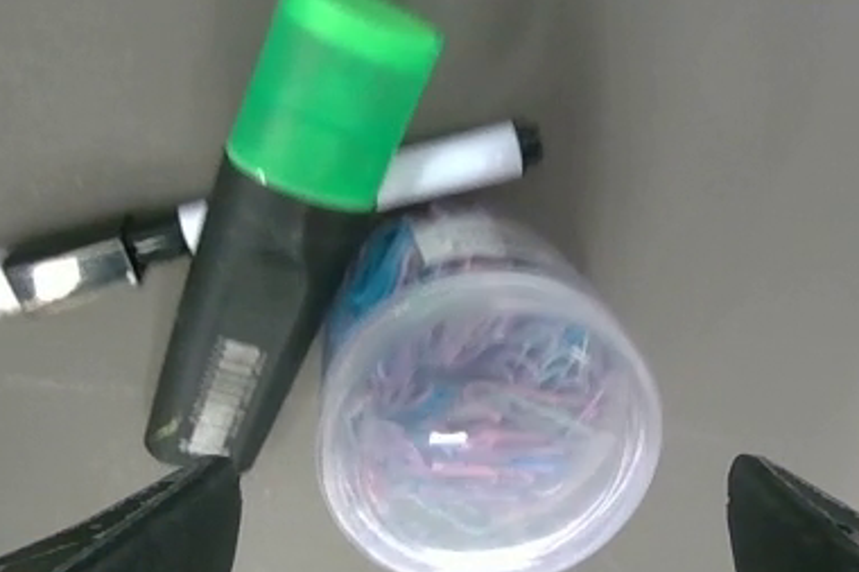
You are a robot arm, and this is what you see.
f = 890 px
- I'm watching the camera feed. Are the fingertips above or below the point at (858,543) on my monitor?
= Above
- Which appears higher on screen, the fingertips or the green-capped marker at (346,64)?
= The green-capped marker at (346,64)
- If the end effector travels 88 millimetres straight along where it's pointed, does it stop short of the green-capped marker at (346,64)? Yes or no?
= No
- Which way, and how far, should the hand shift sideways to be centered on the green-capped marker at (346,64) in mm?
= left by 21
